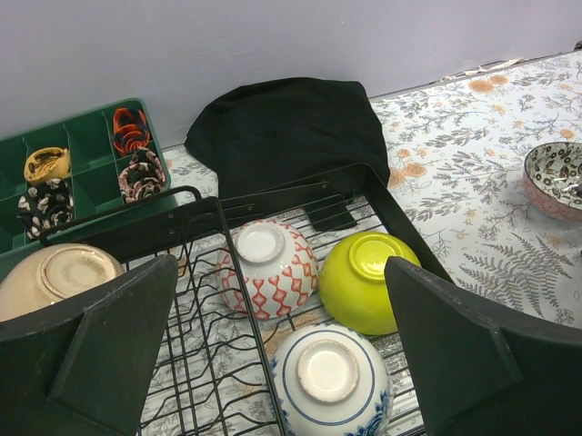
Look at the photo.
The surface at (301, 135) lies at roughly 52 centimeters from the camera.
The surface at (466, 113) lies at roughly 59 centimeters from the camera.
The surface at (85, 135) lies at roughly 55 centimeters from the camera.
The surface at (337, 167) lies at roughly 48 centimeters from the camera.
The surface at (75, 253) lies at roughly 32 centimeters from the camera.
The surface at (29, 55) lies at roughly 46 centimeters from the camera.
